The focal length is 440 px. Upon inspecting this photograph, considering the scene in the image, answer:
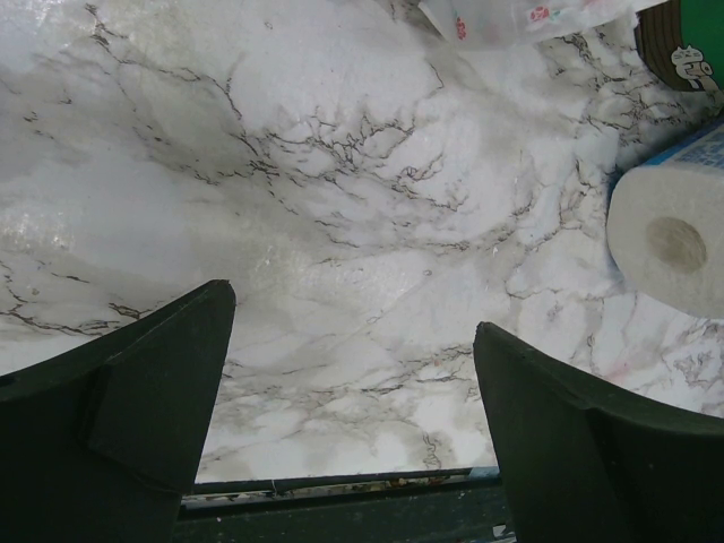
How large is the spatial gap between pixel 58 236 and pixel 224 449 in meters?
0.143

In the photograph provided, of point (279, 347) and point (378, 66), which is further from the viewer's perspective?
point (279, 347)

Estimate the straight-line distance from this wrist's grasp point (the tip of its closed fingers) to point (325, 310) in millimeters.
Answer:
102

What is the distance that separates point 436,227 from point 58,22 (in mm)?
195

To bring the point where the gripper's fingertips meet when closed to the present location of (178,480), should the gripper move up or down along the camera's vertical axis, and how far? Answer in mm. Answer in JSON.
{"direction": "down", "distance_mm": 32}

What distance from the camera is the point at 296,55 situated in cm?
19.8

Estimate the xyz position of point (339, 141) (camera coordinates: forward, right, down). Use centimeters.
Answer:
(22.0, -1.2, -6.7)

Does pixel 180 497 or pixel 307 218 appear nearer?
pixel 180 497

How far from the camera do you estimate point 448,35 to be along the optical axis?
0.195m

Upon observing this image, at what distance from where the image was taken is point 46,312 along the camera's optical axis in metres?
0.191

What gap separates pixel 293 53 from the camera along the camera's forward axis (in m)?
0.197

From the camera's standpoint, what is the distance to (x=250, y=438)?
0.258m

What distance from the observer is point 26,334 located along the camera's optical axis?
19.0 centimetres

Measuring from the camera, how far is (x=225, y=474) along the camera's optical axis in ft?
0.850

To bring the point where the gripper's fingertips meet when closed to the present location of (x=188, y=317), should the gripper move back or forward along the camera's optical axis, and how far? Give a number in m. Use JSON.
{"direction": "back", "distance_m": 0.026}

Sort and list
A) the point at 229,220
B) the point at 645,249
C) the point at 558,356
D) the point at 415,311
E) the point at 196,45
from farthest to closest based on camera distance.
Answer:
the point at 558,356 > the point at 645,249 > the point at 415,311 > the point at 229,220 > the point at 196,45

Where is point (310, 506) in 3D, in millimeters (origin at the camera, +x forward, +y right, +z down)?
(299, -37, 156)

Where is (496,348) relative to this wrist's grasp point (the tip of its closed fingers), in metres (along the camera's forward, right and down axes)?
(-0.024, 0.043, 0.002)

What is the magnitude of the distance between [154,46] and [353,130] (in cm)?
9.3

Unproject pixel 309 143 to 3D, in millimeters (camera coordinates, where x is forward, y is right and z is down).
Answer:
(214, -27, -65)

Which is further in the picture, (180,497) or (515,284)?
(515,284)

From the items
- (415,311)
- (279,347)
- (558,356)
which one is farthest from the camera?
(558,356)

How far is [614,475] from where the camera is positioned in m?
0.068

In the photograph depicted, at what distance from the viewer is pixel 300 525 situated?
0.299m

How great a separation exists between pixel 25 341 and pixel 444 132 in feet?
0.740

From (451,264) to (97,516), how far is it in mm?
229

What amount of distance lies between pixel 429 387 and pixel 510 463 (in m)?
0.194
